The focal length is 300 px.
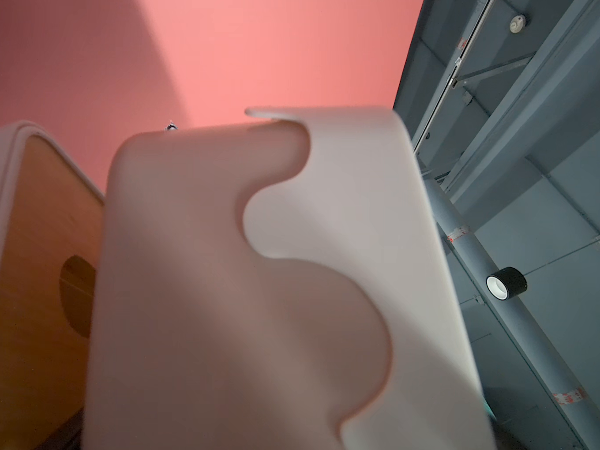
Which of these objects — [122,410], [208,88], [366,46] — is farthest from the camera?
[366,46]

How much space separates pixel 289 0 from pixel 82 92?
0.846 feet

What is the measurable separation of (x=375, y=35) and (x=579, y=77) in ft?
6.788

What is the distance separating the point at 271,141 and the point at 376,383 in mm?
58

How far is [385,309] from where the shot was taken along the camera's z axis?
67 mm

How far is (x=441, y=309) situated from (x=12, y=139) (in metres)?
0.133

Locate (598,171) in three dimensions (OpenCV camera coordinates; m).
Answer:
(1.975, -0.332, 2.135)

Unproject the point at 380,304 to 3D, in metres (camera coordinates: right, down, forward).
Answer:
(0.018, 0.016, 0.068)

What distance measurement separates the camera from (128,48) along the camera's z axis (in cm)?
30.6

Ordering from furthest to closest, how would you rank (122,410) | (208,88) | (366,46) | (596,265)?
(596,265), (366,46), (208,88), (122,410)

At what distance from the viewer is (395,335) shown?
0.217ft

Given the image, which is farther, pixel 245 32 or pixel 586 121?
pixel 586 121

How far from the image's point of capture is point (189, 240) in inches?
2.72

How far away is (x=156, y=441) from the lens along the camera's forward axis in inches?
2.32

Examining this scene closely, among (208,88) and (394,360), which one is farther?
(208,88)

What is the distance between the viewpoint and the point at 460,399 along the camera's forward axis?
0.064 meters

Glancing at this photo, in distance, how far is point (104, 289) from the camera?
6.6 centimetres

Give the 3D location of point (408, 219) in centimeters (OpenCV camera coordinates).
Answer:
(2.6, -0.1, 7.3)

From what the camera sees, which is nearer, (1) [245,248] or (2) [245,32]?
(1) [245,248]

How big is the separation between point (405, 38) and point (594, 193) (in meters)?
2.504

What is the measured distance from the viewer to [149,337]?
6.3cm

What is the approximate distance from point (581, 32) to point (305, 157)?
7.550 ft

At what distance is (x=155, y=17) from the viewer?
29.7 centimetres
